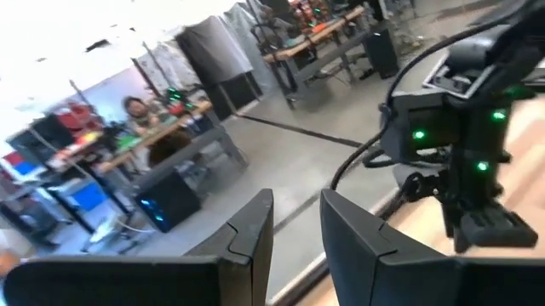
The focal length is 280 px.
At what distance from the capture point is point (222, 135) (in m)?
3.207

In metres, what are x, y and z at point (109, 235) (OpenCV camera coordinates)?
(-1.956, 0.957, 3.244)

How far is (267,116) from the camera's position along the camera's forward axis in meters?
4.710

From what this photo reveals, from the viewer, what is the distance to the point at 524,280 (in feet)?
0.115

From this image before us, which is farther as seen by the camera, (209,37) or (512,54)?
(209,37)

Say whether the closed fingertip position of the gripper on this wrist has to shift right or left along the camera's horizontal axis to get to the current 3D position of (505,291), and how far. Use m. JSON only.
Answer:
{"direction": "right", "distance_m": 0.020}

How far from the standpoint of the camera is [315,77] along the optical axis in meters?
4.302

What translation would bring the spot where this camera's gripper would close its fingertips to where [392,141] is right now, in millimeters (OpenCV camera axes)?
(121, -34, 194)

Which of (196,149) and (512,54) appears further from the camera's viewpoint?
(196,149)

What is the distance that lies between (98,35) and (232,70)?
2.188 meters

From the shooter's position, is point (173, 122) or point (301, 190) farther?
point (173, 122)

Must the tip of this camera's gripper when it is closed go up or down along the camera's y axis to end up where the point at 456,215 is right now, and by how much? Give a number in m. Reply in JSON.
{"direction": "down", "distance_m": 0.052}

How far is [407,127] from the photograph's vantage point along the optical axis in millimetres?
284

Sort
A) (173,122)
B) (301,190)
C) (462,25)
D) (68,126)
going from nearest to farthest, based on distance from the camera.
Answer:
(301,190)
(173,122)
(68,126)
(462,25)

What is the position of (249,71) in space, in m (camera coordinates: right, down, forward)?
(-0.494, -1.636, 5.389)

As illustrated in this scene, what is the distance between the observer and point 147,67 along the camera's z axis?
147.50 inches

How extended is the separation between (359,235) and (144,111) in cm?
333.8

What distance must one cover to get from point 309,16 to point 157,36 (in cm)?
215.7

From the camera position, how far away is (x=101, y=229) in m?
3.368

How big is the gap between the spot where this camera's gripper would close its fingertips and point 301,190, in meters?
2.309

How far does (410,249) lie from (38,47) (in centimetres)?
420.7

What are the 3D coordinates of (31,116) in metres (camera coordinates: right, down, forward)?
(-2.741, -0.446, 3.084)

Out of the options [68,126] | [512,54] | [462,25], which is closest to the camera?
[512,54]

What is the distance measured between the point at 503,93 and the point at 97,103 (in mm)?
3972

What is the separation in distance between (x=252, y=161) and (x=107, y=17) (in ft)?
8.366

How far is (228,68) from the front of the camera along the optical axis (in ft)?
16.386

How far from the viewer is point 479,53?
0.262m
